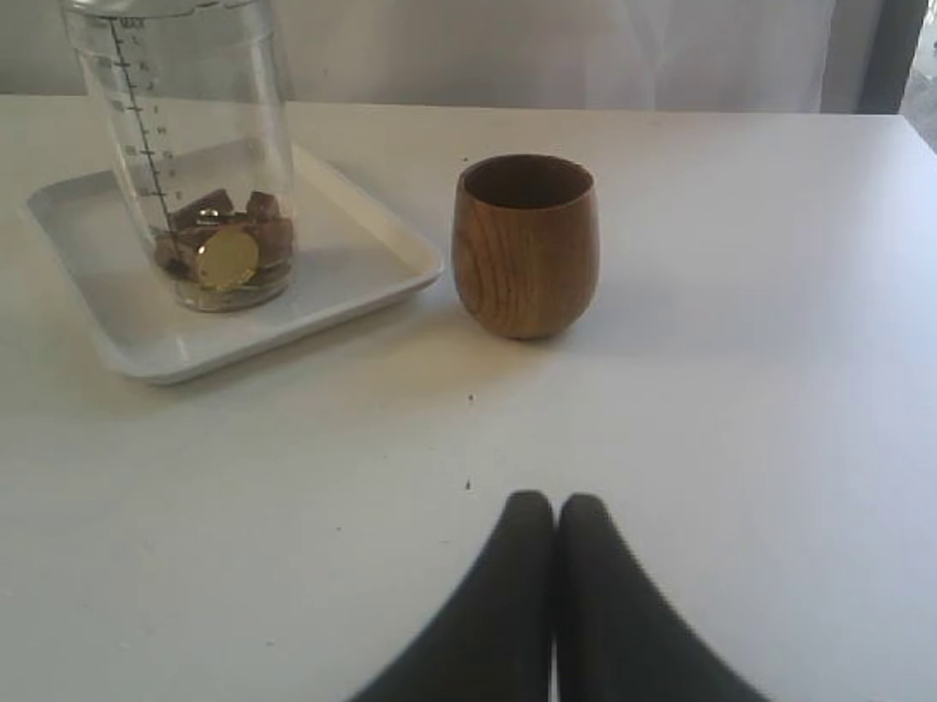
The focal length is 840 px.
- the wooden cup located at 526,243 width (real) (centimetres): 7.9
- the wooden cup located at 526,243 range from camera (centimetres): 42.4
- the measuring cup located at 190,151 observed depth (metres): 0.435
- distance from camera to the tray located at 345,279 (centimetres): 51.8
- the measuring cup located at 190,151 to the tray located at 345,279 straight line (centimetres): 11.7
